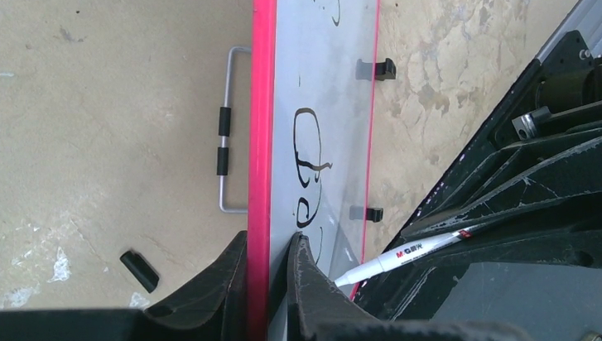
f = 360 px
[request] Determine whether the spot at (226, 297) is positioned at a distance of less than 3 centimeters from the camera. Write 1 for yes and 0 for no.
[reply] 0
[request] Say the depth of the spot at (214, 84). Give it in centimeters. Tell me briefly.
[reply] Roughly 32.2 centimeters.
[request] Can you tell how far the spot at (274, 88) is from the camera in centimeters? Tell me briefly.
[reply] That's 11.1 centimeters.
